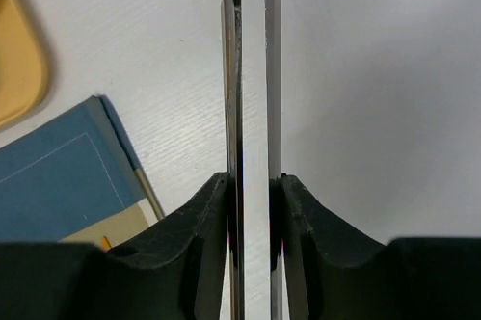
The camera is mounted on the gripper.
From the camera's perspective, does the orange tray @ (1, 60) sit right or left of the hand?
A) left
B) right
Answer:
A
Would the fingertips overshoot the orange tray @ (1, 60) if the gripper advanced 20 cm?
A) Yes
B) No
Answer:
A
